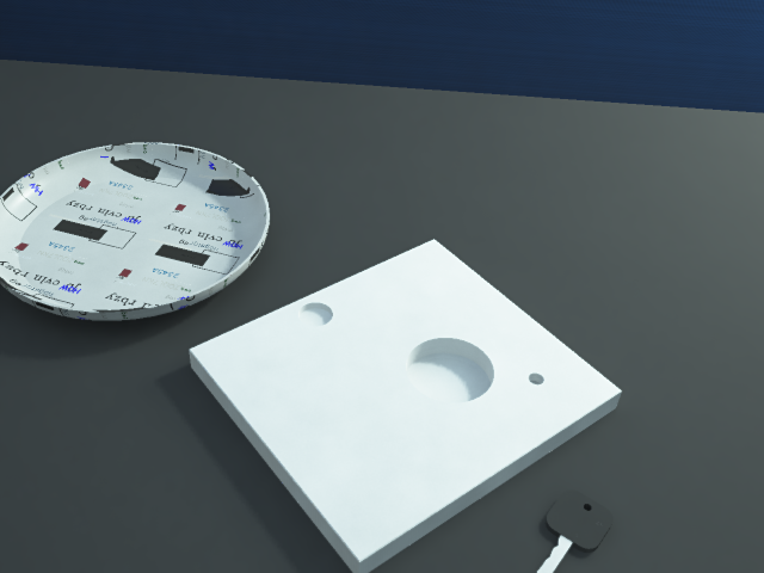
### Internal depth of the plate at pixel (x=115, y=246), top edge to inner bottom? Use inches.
0.7

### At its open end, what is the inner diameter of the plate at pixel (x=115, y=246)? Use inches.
6.7

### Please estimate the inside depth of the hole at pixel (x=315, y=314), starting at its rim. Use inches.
0.2

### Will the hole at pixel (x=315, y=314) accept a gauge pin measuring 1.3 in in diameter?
No

